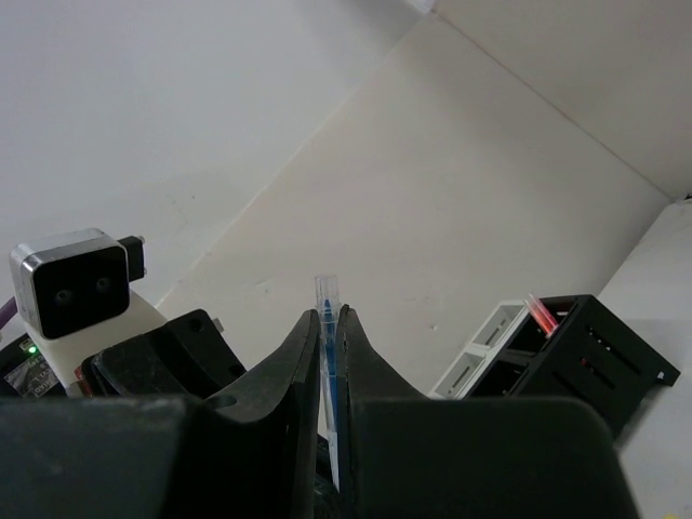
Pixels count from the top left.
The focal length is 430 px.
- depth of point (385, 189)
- 75.1cm.
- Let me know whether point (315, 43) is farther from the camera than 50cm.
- Yes.
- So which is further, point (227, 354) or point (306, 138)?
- Point (306, 138) is the more distant one.
